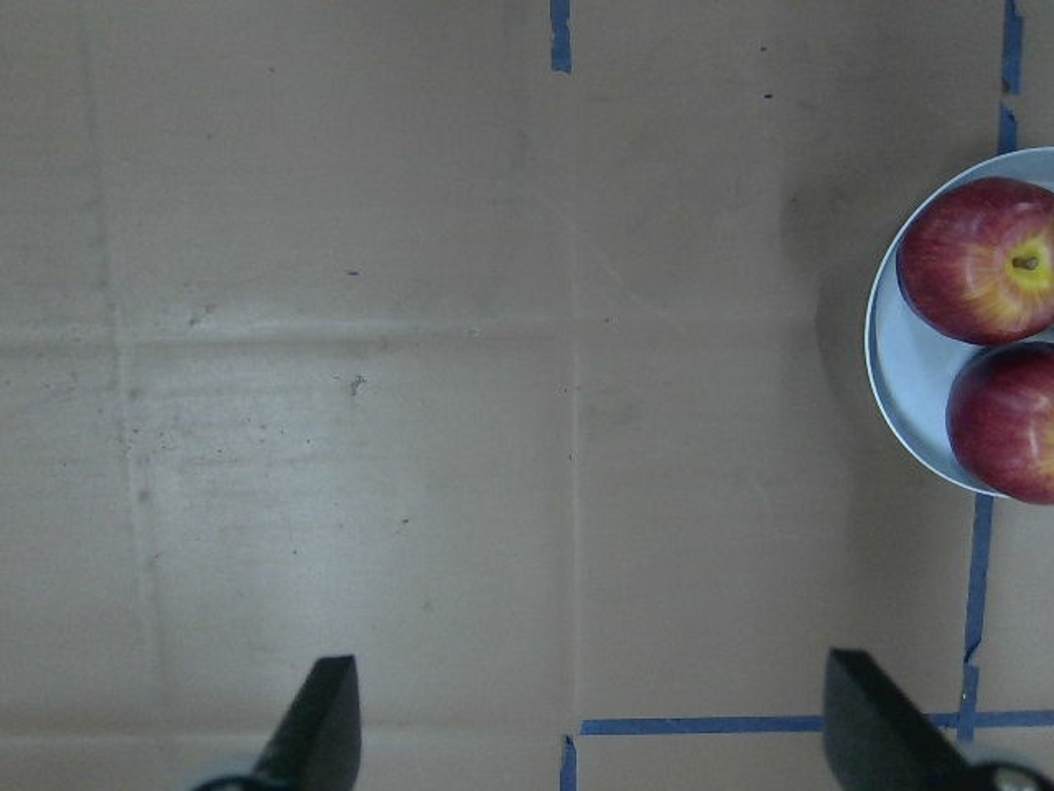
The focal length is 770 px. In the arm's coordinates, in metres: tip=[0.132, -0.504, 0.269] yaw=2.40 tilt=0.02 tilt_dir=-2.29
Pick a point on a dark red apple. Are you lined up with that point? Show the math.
Dark red apple: pixel (975, 256)
Going straight down, the gripper lands at: (556, 462)
Error right in the image ≈ 0.186 m
Error up in the image ≈ 0.103 m
Image right, in the arm's axes = (cos(yaw), sin(yaw)) = (cos(2.40), sin(2.40)) = (-0.737, 0.675)
Image up, in the arm's axes = (-sin(yaw), cos(yaw)) = (-0.675, -0.737)
Move = error right * image right + error up * image up = 0.186 * (-0.737, 0.675) + 0.103 * (-0.675, -0.737) = (-0.207, 0.050) m
New position = tip + move = (0.132, -0.504) + (-0.207, 0.050) = (-0.075, -0.454) m
Length of the move = sqrt((-0.207)^2 + 0.050^2) = 0.213 m
Lined up (within 0.02 m)? 0.213 >= 0.02, so no
